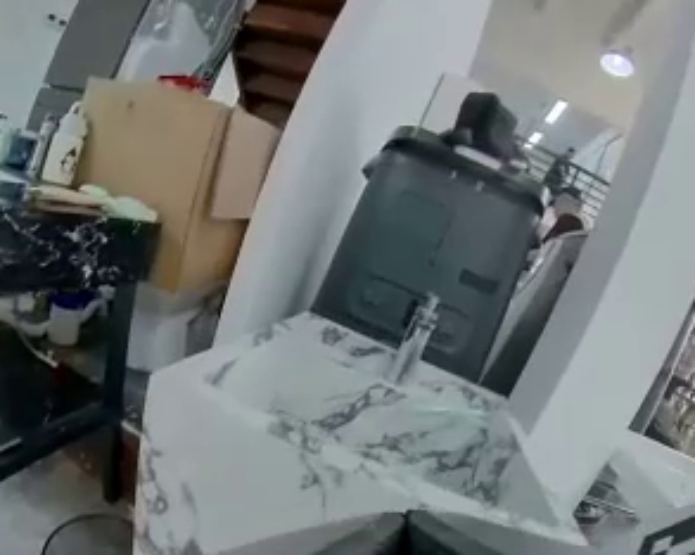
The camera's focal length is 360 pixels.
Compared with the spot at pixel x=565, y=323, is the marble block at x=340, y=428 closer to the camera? Yes.
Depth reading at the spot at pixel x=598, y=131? 198.9 inches.
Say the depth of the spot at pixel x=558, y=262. 46.9 inches.
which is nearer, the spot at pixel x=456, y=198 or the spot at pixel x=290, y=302 The spot at pixel x=456, y=198.
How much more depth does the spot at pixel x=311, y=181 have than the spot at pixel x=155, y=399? 29.5 inches.
